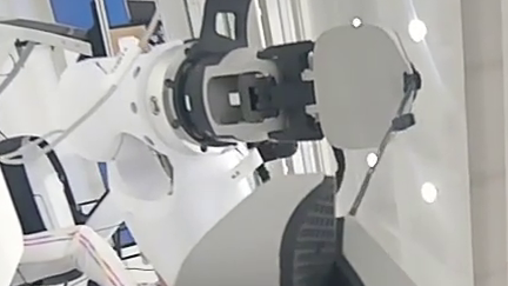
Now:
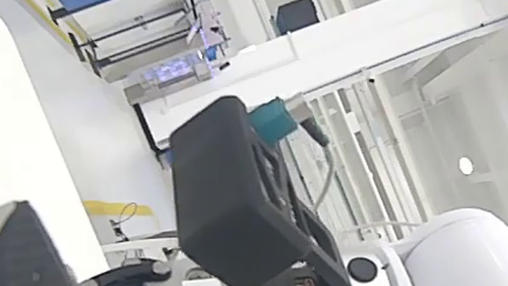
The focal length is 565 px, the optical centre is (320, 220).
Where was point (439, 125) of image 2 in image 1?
out of view
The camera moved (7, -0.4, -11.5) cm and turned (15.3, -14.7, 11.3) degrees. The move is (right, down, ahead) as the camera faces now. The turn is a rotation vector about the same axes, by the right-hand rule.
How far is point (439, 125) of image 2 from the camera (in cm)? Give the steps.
Match in image 1: out of view, so can't triangulate
Depth by eye ~ 577.3 cm
